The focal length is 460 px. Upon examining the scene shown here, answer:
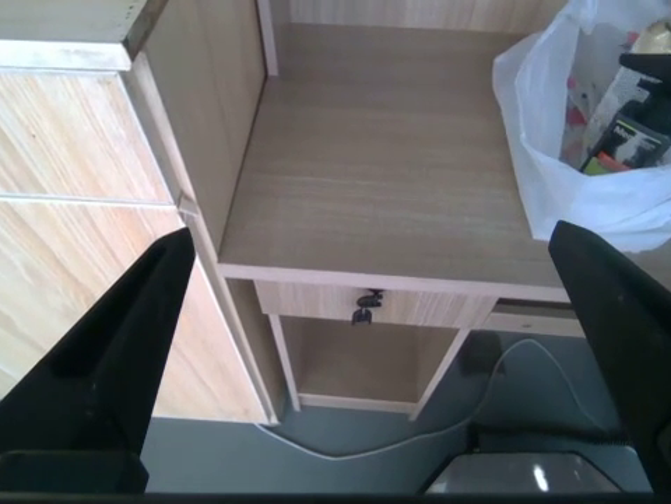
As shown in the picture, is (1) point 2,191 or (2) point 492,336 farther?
(2) point 492,336

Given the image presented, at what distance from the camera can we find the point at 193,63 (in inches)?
14.84

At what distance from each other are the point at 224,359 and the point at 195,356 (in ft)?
0.14

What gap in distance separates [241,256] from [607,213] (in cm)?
35.7

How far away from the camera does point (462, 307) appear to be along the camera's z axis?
0.55 metres

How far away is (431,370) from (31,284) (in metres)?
0.63

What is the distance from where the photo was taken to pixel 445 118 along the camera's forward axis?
0.62 m

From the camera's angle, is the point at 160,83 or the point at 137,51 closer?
the point at 137,51

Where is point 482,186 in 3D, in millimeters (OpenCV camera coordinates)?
(171, -75, 550)

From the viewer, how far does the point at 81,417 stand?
7.4 cm

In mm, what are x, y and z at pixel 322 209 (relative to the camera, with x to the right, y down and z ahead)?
(-16, -47, 525)

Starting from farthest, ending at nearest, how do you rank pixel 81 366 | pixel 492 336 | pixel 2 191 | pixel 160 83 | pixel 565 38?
1. pixel 492 336
2. pixel 565 38
3. pixel 2 191
4. pixel 160 83
5. pixel 81 366

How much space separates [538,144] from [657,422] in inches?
17.94

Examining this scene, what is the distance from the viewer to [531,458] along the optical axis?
3.206ft

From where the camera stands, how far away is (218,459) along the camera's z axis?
100.5cm

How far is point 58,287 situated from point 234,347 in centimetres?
22.6

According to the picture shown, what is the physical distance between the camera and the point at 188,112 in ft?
1.22

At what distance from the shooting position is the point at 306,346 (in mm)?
1036

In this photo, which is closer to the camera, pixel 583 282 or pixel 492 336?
pixel 583 282

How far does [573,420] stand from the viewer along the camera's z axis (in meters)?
1.06

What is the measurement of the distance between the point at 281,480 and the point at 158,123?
2.862 ft

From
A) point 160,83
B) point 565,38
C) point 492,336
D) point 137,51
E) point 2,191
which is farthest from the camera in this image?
point 492,336

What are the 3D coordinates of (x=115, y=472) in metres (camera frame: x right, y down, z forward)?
(-0.032, 0.032, 0.067)
